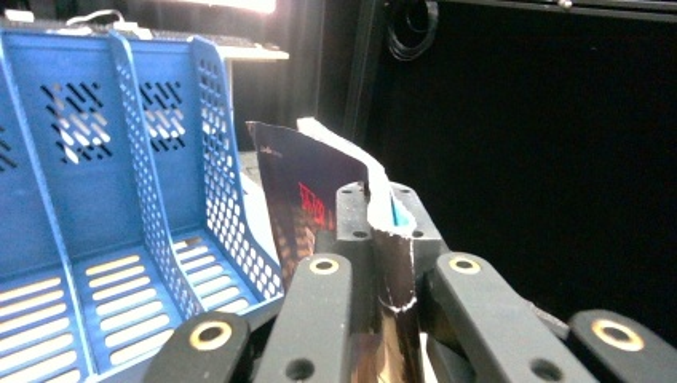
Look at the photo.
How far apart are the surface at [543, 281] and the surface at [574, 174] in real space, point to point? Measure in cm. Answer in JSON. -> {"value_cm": 37.5}
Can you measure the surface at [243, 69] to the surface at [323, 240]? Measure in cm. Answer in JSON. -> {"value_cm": 226.3}
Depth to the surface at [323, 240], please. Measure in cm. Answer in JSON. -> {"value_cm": 8.9}
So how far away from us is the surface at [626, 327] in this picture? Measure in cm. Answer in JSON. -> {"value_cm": 5.7}
